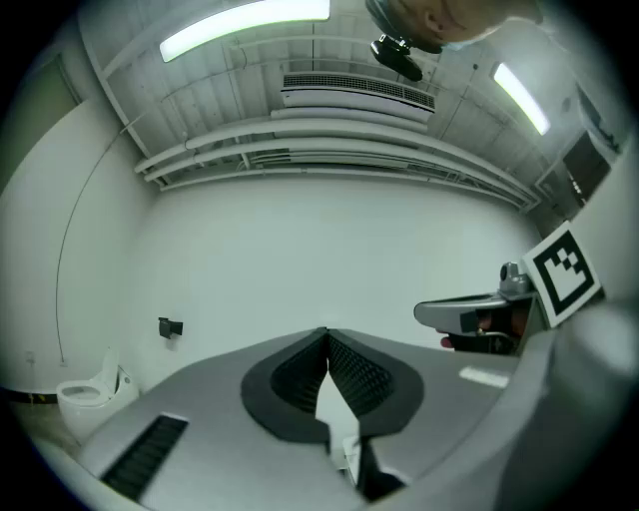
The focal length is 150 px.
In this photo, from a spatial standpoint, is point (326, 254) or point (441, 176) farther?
point (441, 176)

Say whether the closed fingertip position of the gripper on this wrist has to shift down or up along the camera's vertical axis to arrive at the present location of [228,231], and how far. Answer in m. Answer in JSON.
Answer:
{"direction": "up", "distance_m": 0.249}

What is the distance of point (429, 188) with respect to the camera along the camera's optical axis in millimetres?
1496

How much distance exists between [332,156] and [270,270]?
1.240 meters

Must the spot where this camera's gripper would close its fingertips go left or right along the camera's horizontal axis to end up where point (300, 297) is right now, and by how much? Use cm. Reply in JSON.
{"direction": "left", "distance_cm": 15.1}

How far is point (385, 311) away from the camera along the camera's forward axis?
0.935m

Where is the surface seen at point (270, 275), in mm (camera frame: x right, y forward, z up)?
(-361, 1012, -153)

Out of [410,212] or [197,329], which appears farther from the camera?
[410,212]

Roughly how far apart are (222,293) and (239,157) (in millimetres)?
1596

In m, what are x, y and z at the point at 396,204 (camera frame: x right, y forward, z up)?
(0.732, 1.343, 0.489)

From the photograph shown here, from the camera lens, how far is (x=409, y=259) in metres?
1.102

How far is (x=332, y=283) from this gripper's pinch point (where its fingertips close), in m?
0.912

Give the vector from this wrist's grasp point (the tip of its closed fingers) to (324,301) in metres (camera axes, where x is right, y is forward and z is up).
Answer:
(0.013, 0.843, -0.259)

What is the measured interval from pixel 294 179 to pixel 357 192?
25.71 inches

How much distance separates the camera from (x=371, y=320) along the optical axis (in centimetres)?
90.9

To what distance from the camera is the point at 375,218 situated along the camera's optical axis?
125.8 centimetres

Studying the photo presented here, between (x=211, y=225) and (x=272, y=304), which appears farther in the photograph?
(x=211, y=225)

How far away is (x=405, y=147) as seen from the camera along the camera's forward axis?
3.788ft

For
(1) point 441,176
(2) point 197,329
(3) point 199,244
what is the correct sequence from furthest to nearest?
(1) point 441,176, (3) point 199,244, (2) point 197,329

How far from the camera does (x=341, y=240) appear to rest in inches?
45.41

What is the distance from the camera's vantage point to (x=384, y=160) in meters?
1.363

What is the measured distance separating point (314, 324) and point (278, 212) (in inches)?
36.98

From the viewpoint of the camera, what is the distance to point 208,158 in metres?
1.114

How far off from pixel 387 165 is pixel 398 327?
1582 mm

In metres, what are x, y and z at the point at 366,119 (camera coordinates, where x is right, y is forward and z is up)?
(0.375, 0.978, 1.126)

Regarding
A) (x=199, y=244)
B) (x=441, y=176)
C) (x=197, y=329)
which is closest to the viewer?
(x=197, y=329)

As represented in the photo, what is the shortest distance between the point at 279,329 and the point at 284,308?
0.447 feet
